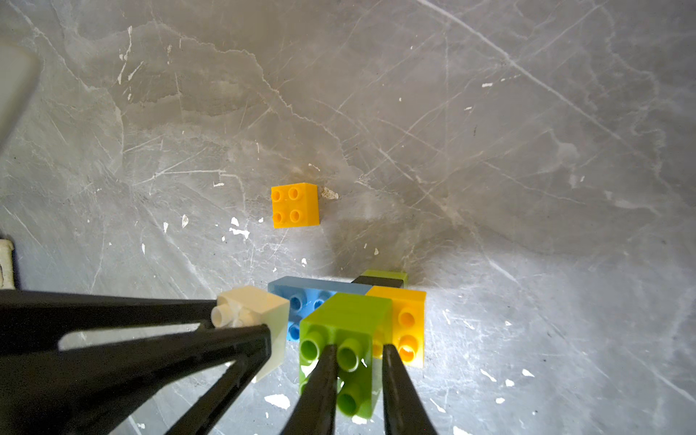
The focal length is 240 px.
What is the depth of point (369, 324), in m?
0.09
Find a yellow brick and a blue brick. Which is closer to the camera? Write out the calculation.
Yellow brick: at (295, 198), depth ~ 17.3 cm
Blue brick: at (308, 292), depth ~ 13.6 cm
Compare the depths: 13.6 < 17.3
Answer: blue brick
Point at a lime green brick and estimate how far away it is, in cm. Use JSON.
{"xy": [351, 322], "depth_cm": 9.2}
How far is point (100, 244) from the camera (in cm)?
27.2
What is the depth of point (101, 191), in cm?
26.7
